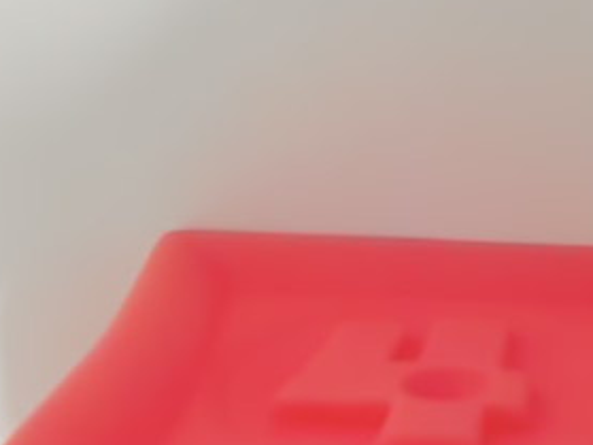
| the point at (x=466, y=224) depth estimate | 11.3 cm |
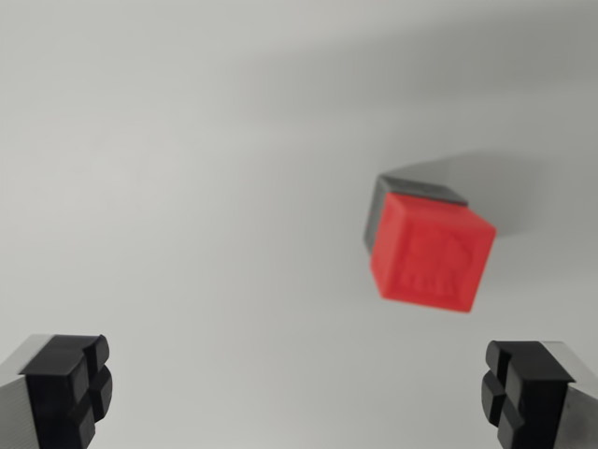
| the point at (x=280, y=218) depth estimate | 37.7 cm |
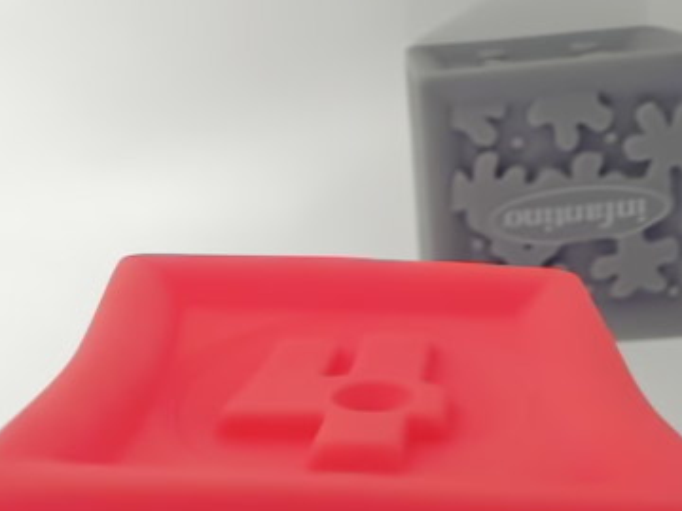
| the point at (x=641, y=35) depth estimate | 20.4 cm |
